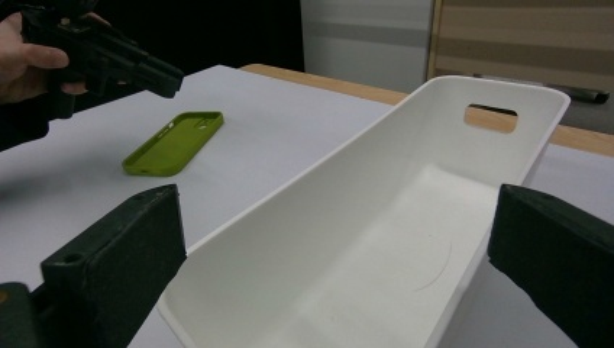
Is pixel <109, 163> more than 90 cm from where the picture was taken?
no

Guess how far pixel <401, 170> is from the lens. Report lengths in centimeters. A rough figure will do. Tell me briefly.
About 28 cm.

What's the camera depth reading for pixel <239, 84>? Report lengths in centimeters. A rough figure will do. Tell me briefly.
I'd say 61 cm.

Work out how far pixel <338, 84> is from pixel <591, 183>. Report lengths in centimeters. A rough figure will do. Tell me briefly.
approx 42 cm

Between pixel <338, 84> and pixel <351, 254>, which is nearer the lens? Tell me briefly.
Pixel <351, 254> is closer.

